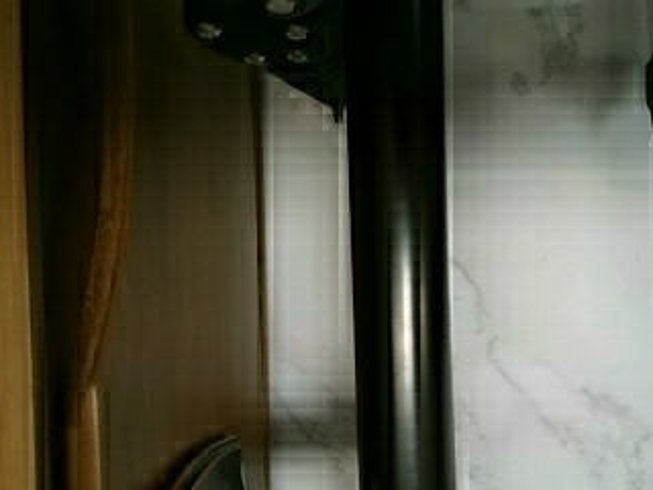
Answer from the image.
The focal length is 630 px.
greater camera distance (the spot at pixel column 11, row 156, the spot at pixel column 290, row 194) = the spot at pixel column 290, row 194
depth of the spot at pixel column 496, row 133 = 0.204 metres
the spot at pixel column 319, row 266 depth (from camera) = 0.216 metres
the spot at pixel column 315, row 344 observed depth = 0.217 metres
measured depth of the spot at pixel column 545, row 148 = 0.201 metres
